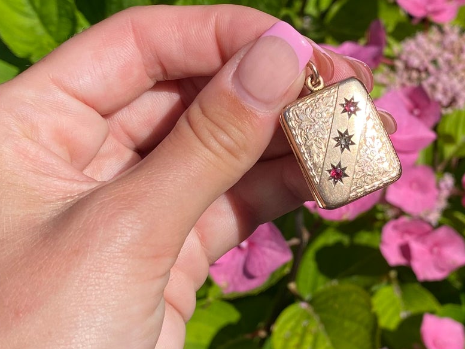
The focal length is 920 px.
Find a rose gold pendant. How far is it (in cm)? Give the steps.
Position in the image: (340, 140)
Edges: (309, 63), (362, 196)
Span in the image = sqrt((362 - 309)^2 + (196 - 63)^2) = 143 px
Real span: about 3.2 cm
Distance from the camera = focal length * real span / span in the image = 920 * 3.2 / 143 = 20.6 cm
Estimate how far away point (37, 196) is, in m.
0.191
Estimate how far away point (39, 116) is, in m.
0.207
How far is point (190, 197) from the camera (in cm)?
18.8
